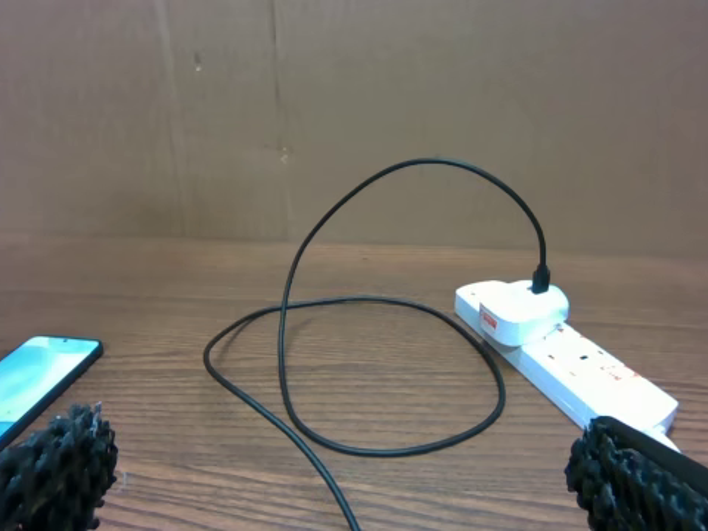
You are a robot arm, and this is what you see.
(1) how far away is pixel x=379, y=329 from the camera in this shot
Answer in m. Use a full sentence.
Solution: The z-distance from the camera to pixel x=379, y=329 is 0.456 meters.
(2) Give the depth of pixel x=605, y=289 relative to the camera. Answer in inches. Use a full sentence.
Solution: The distance between the lens and pixel x=605, y=289 is 20.4 inches.
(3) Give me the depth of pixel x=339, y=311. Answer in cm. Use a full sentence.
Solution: Relative to the camera, pixel x=339, y=311 sits at a depth of 48.5 centimeters.
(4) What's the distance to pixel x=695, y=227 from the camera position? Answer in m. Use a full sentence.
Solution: Seen from the camera, pixel x=695, y=227 lies at a depth of 0.581 meters.
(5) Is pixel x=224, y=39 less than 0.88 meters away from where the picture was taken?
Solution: Yes
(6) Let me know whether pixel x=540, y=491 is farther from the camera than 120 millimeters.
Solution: Yes
